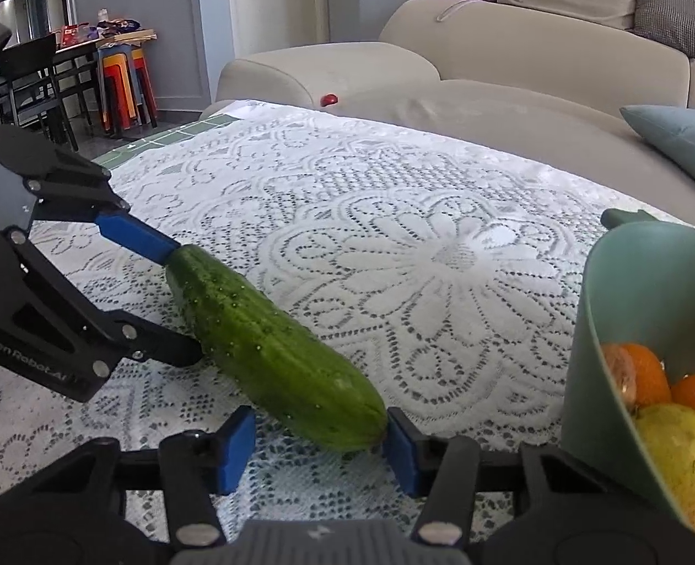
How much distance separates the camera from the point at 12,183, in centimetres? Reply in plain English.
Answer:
Looks like 13.6cm.
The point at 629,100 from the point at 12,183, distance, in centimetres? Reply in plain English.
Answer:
Just about 123.9cm.
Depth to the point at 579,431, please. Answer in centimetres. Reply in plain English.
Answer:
It's 9.7cm away.
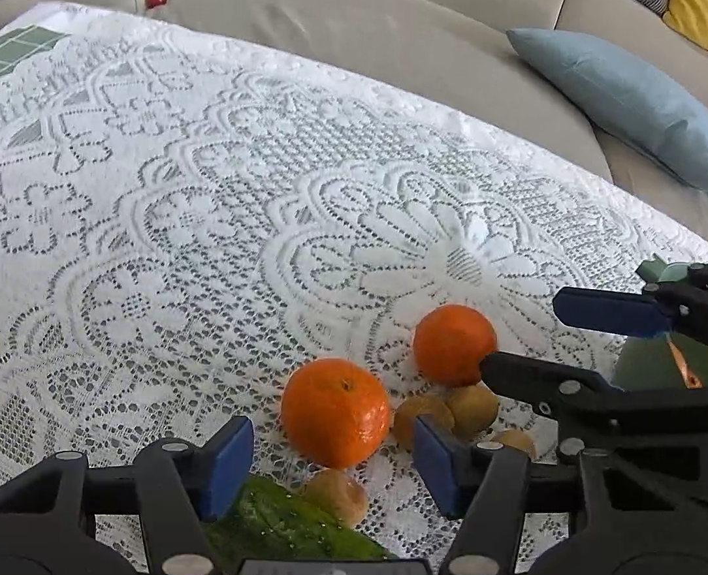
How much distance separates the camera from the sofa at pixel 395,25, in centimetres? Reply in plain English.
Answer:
Looks like 69.1cm.
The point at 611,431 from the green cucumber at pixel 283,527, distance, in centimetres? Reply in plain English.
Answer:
Just about 10.6cm.
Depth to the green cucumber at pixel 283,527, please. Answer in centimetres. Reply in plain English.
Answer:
It's 14.3cm away.
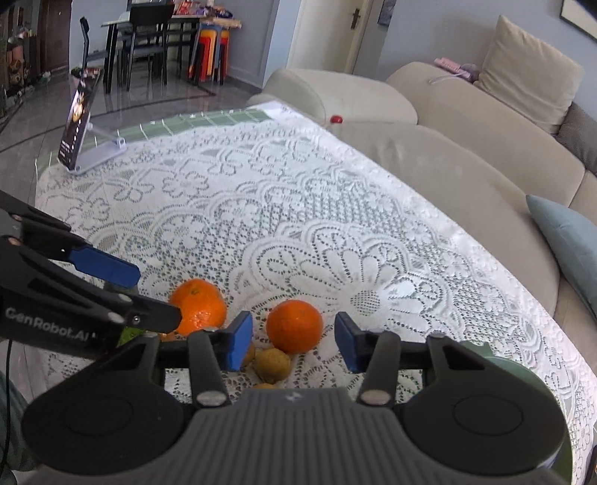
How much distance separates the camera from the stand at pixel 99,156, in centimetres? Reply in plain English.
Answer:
Looks like 35.6cm.
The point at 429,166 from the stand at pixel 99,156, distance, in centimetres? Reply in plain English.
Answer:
Just about 67.7cm.
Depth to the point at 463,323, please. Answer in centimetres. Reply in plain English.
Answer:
It's 27.4cm away.
